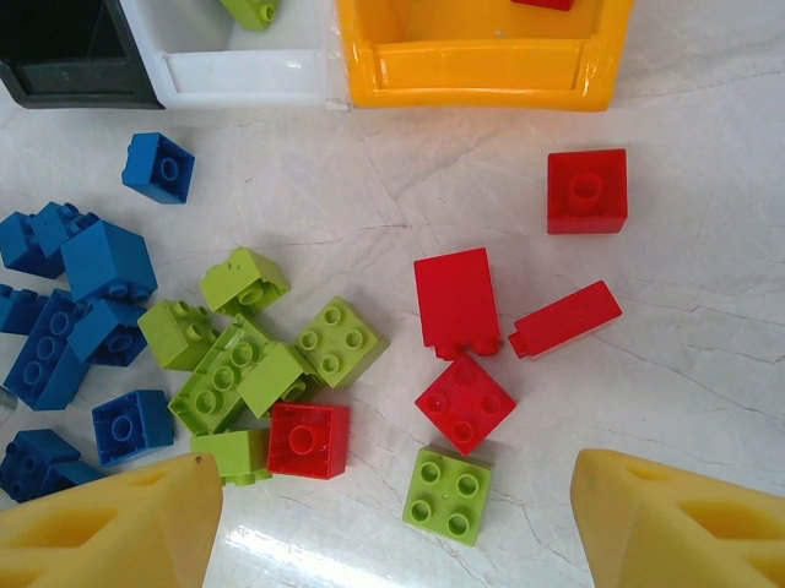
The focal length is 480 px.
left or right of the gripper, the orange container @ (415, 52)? right
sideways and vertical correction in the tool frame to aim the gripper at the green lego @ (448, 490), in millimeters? 24 mm right and 89 mm down
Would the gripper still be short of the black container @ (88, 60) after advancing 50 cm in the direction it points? no
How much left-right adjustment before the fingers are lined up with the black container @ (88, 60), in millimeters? 178 mm left
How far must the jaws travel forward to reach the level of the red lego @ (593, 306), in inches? 3.9 in
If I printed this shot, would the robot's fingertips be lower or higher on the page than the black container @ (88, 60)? lower
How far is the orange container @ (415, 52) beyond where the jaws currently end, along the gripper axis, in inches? 6.9 in
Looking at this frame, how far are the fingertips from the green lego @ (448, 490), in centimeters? 12.0 cm
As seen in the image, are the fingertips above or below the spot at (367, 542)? above
